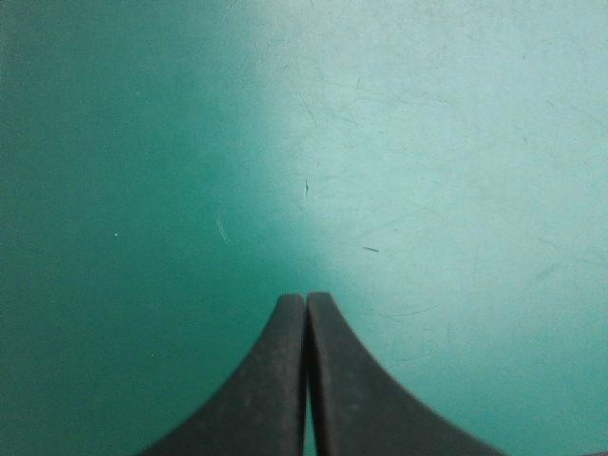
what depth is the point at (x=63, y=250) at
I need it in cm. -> roughly 26.2 centimetres
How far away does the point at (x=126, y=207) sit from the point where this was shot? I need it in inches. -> roughly 10.4 inches
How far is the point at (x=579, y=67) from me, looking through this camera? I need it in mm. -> roughly 277 millimetres
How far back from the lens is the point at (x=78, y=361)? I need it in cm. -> roughly 25.8 centimetres
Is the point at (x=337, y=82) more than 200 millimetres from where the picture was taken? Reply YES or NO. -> YES
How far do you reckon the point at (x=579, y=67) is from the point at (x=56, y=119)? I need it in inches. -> roughly 11.8 inches
